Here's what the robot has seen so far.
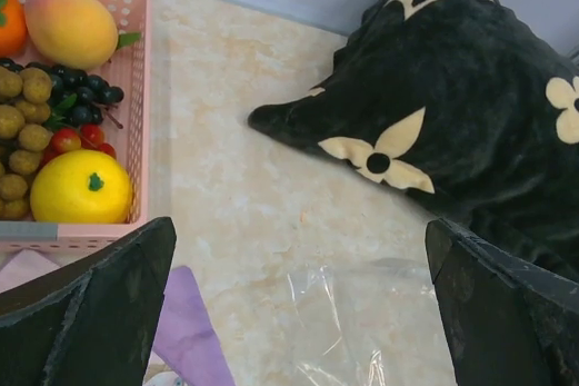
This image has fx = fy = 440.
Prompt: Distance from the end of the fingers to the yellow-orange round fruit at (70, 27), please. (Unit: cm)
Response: 39.2 cm.

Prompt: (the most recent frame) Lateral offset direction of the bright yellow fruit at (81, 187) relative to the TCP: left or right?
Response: Left, I think.

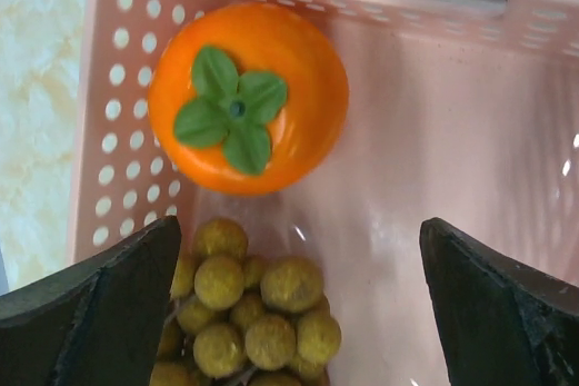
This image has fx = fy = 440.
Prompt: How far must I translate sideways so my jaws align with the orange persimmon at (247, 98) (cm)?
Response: Should be 2.1 cm left.

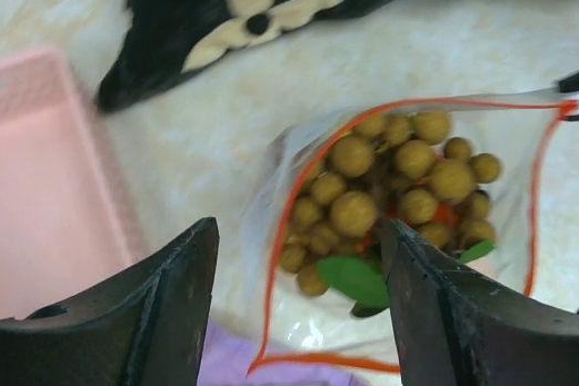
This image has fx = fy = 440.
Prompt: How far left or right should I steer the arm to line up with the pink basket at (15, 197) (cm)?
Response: Something like 27.7 cm left.

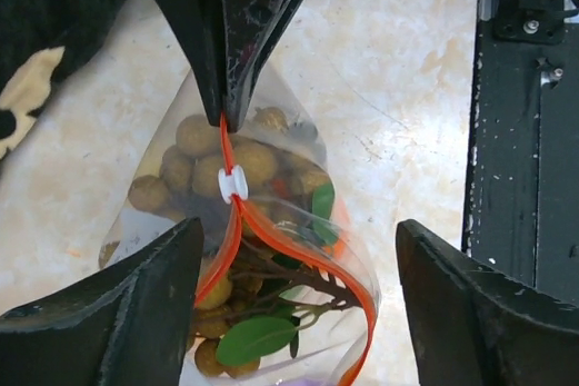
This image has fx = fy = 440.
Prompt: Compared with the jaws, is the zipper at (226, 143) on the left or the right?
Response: Pretty sure it's left.

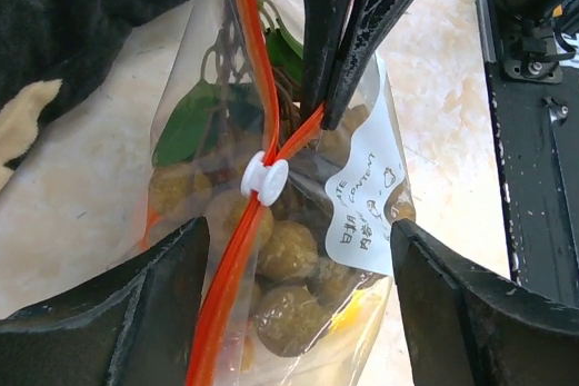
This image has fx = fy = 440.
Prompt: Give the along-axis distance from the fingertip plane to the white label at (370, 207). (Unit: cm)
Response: 2.7 cm from the fingertips.

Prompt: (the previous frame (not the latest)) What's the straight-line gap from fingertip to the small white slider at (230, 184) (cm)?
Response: roughly 4.5 cm

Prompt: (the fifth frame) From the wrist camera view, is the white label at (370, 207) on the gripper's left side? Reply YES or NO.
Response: NO.

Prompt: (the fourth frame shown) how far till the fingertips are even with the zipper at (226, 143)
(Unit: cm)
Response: 4.9 cm.

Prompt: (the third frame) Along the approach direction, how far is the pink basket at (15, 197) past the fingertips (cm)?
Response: 16.8 cm.

